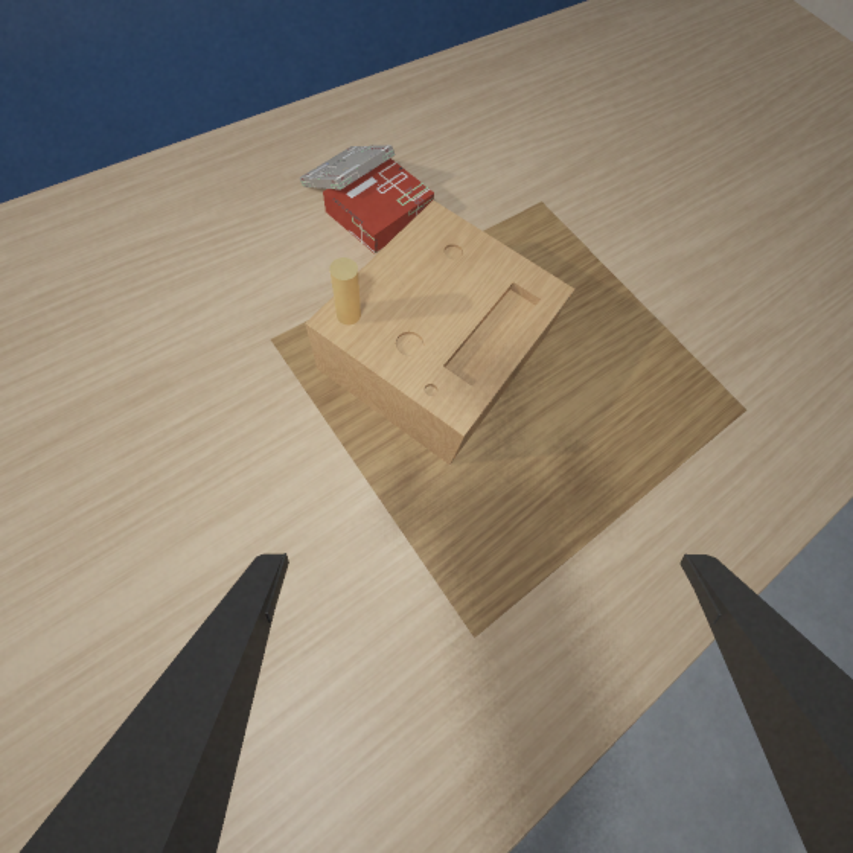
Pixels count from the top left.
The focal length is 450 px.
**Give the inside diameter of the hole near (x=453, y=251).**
0.7 inches

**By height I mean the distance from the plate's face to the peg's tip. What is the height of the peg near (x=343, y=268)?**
2.2 inches

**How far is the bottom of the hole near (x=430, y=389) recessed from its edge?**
0.2 inches

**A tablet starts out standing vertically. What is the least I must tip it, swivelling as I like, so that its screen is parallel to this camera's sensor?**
68°

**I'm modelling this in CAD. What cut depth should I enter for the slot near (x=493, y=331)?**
0.4 inches

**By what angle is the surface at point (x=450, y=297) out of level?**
0°

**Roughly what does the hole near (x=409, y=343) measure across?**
0.9 inches

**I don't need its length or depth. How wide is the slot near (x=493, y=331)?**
1.1 inches

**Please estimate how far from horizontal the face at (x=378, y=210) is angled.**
0°

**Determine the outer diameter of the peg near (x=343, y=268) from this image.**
0.8 inches

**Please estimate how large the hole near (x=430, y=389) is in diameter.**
0.4 inches

